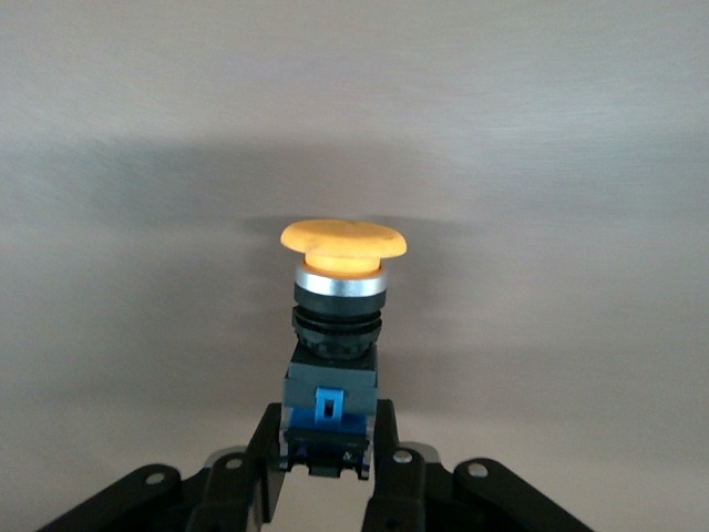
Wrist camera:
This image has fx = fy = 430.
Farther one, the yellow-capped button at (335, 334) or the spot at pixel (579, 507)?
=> the spot at pixel (579, 507)
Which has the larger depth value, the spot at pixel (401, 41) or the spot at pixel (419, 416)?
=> the spot at pixel (419, 416)
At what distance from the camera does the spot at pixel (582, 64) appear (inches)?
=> 6.2 inches
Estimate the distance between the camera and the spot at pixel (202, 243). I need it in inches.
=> 7.0 inches
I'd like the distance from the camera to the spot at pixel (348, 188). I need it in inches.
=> 6.7 inches
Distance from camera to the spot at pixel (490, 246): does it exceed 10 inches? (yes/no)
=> no
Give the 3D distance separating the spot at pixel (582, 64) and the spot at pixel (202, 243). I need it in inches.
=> 6.4 inches
